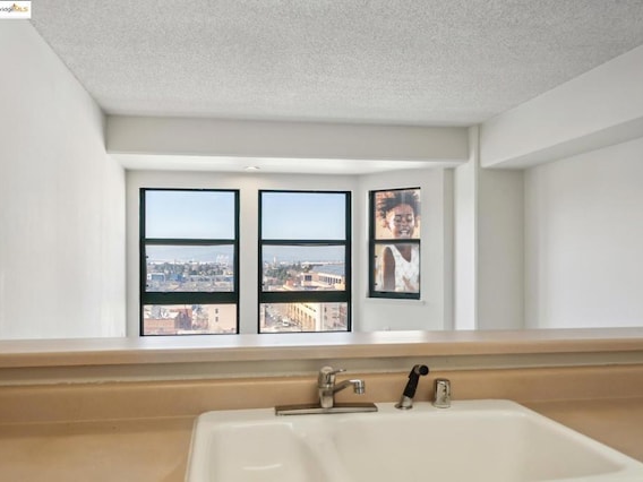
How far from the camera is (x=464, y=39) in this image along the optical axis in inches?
107

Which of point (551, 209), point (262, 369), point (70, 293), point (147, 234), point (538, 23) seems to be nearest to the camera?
point (262, 369)

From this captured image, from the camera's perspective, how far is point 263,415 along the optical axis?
112cm

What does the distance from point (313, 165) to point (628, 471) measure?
14.2ft

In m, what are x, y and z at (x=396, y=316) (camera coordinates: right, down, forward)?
(0.81, 0.81, 5.40)

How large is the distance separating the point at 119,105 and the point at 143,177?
139cm

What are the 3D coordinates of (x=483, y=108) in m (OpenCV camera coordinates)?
(1.31, -1.07, 4.04)

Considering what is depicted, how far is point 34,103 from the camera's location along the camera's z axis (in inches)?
106

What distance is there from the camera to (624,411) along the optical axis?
123 cm

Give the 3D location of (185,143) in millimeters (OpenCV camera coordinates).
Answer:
(-1169, -841, 4387)

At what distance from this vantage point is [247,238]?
18.1 ft

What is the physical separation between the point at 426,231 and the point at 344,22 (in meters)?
3.03

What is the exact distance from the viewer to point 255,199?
5553 millimetres

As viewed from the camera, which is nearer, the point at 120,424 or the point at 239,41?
the point at 120,424

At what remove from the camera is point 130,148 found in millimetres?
4338

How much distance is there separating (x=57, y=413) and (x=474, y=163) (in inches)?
164

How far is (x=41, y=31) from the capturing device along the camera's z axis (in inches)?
106

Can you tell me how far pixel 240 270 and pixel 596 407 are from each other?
4.51 m

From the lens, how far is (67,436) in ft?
3.55

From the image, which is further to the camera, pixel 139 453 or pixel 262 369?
pixel 262 369

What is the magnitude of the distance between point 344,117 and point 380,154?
531 millimetres

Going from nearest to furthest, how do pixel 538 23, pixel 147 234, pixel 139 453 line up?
pixel 139 453
pixel 538 23
pixel 147 234

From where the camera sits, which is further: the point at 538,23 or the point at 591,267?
the point at 591,267
